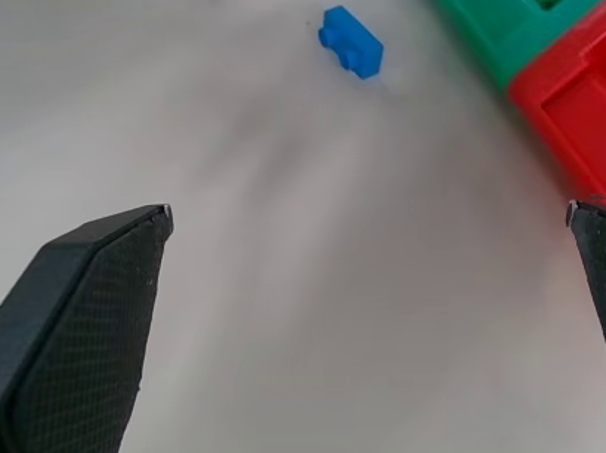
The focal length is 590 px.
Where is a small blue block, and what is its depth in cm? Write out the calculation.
Pixel: (345, 36)
Edges: (324, 18), (378, 70)
Span in the image = sqrt((378 - 324)^2 + (70 - 18)^2) = 75 px
Actual span: about 3.3 cm
Depth = focal length * actual span / span in the image = 590 * 3.3 / 75 = 26.0 cm
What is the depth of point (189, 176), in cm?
20.7
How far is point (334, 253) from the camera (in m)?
0.19
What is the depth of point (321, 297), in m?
0.18
